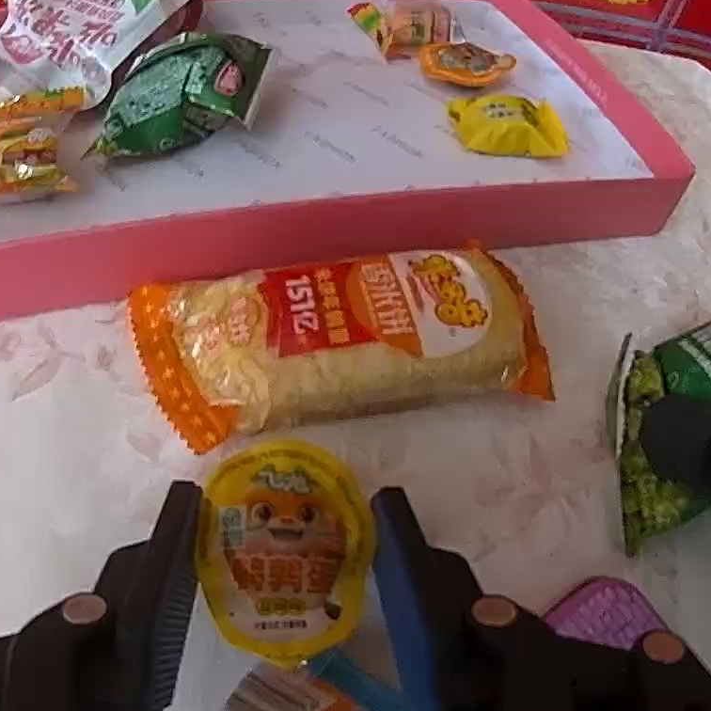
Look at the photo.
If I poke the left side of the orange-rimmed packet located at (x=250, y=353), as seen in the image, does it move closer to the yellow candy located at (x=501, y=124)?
Yes
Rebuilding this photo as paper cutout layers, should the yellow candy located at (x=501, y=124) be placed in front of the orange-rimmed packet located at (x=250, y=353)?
No
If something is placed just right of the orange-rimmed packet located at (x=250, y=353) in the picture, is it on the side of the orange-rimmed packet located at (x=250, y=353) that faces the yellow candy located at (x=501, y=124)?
Yes
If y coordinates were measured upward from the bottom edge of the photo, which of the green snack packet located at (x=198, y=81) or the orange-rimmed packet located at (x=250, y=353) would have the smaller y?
The orange-rimmed packet
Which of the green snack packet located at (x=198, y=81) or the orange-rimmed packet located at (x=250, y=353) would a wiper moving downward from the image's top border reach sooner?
The green snack packet
